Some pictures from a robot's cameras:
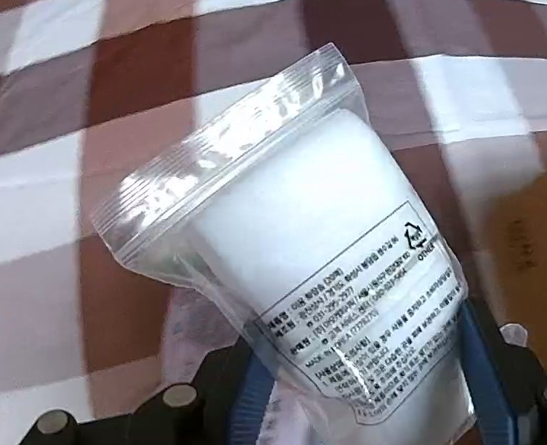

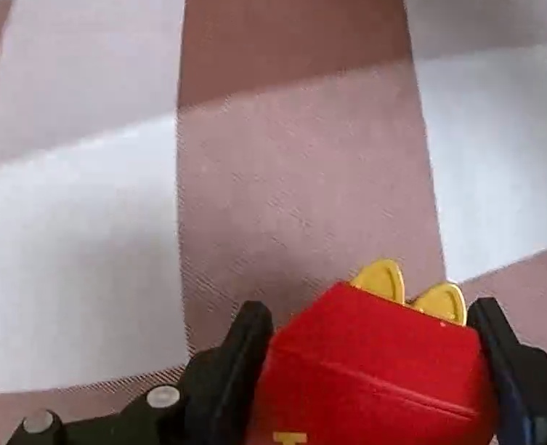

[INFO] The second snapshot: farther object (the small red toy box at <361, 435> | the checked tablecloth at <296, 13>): The checked tablecloth.
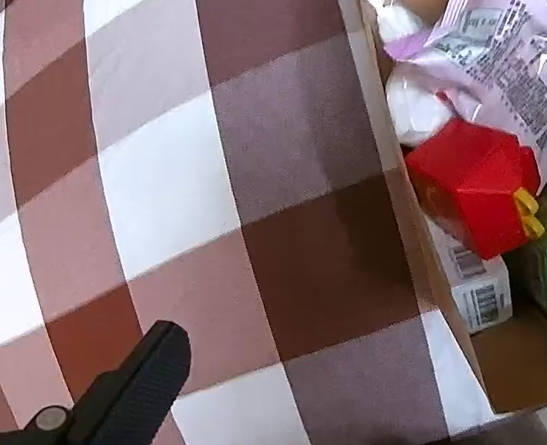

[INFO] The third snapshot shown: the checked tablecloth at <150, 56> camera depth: 287 mm.
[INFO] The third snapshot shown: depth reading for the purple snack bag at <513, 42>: 152 mm.
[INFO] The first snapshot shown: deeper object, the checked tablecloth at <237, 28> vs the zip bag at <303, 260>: The checked tablecloth.
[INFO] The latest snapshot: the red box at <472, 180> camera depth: 155 mm.
